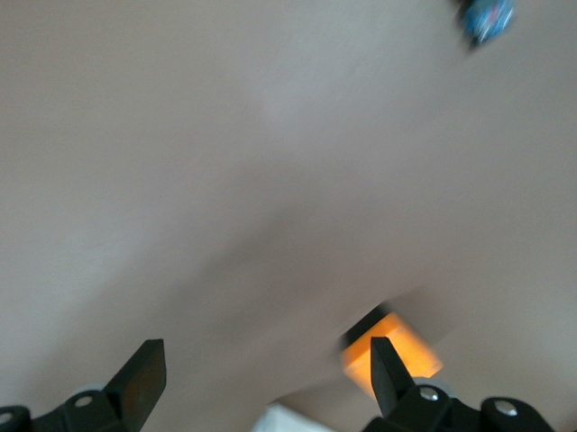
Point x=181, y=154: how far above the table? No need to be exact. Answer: Its height is 0 mm.
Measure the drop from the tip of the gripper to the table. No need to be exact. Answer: The tips are 264 mm up.
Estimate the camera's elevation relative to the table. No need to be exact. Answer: The camera is at 408 mm.
